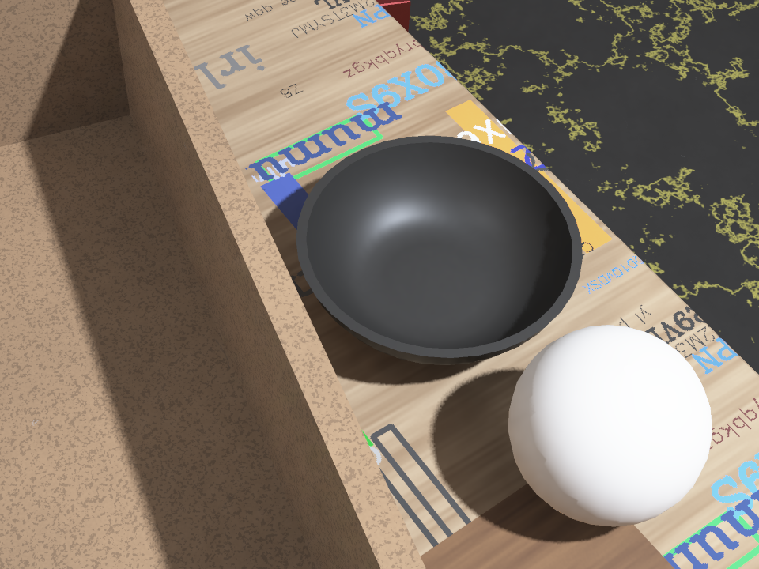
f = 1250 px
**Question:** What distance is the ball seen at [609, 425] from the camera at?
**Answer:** 30.6 cm

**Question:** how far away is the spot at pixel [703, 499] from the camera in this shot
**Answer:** 35.0 cm

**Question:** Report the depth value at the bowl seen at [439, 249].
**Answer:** 39.5 cm

